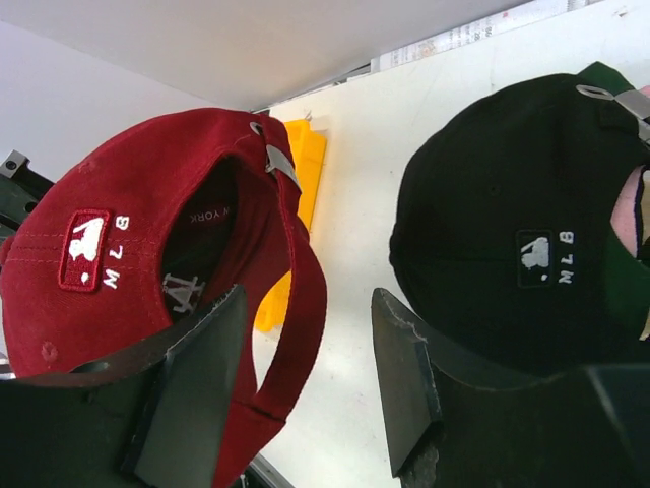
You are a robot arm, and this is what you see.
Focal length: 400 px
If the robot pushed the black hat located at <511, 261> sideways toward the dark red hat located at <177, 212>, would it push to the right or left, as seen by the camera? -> left
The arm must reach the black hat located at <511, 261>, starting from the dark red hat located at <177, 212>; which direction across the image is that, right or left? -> right
